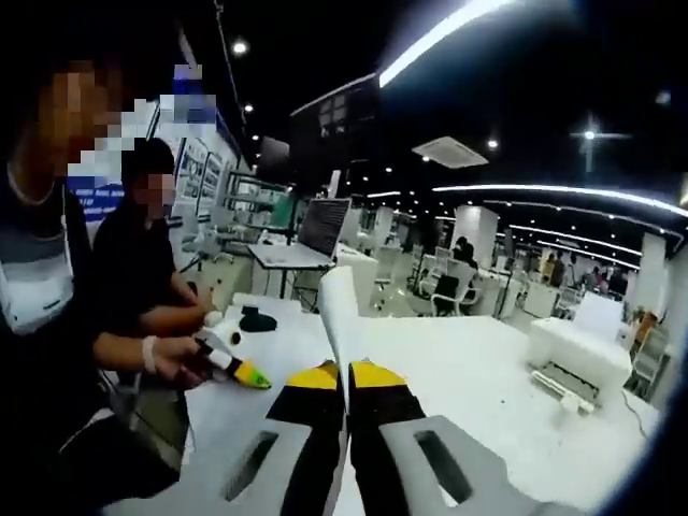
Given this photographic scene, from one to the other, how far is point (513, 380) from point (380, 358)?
390 millimetres

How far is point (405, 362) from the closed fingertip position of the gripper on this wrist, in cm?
44.6

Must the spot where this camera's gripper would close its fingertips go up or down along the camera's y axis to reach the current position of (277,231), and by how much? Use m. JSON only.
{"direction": "up", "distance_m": 0.272}

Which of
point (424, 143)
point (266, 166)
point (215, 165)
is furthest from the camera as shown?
point (215, 165)

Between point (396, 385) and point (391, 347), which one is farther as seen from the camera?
point (391, 347)

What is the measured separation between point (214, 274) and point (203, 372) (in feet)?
9.97

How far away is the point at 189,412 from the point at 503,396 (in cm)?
62.5

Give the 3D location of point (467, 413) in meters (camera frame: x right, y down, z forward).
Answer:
(0.238, 0.297, 0.319)

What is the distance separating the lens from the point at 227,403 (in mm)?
269

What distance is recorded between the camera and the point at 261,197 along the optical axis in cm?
473.6

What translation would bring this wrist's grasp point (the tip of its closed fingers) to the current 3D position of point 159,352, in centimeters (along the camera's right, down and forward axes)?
(-31.4, 9.4, 12.8)

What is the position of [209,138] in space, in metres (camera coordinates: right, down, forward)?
(-2.038, -1.847, 2.588)

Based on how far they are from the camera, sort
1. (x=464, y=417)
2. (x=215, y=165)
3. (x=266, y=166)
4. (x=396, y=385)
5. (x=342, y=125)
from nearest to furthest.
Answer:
(x=396, y=385) → (x=464, y=417) → (x=342, y=125) → (x=266, y=166) → (x=215, y=165)

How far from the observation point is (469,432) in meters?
0.27

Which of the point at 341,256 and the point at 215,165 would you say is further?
the point at 215,165

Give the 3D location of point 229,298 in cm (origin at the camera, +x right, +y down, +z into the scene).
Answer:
(-127.3, 41.4, 225.4)

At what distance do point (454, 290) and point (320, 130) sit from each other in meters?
1.94

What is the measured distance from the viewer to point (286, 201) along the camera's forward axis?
158.7 centimetres

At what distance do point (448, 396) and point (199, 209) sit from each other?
12.543 feet

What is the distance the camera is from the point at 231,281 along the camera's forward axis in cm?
280.0

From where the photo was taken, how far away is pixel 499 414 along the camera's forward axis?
0.30 meters

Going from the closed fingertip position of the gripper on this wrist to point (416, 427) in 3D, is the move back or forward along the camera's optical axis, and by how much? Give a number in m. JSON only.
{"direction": "back", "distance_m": 0.073}

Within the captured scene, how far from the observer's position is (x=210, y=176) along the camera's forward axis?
317.1cm

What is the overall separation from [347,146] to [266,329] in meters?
0.65

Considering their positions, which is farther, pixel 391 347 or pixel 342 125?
pixel 342 125

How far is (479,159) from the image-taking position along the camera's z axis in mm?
2696

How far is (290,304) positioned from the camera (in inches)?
29.08
